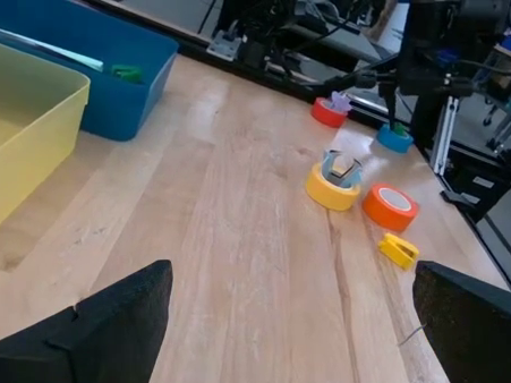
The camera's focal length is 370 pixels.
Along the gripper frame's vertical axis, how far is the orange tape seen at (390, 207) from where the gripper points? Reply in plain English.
The up/down move of the end effector in its own frame that lines it up with the orange tape seen at (390, 207) is 89 mm down.
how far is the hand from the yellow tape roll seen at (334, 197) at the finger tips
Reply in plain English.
Distance from the fingertips to the yellow tape roll seen at (334, 197): 314 mm.
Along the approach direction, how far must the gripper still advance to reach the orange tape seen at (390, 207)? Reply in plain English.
In the gripper's forward direction, the gap from the tips to the orange tape seen at (390, 207) measures 302 mm.
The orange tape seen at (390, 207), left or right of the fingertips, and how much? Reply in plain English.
Seen from the wrist camera, the orange tape seen at (390, 207) is offset from the fingertips by 144 mm right.
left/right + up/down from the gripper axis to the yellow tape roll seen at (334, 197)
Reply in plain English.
The alignment correction needed for the yellow tape roll seen at (334, 197) in the gripper's own frame is 77 mm right and 74 mm down.
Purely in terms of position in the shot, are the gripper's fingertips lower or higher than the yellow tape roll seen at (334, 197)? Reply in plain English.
In the shot, the gripper's fingertips appear lower than the yellow tape roll seen at (334, 197).
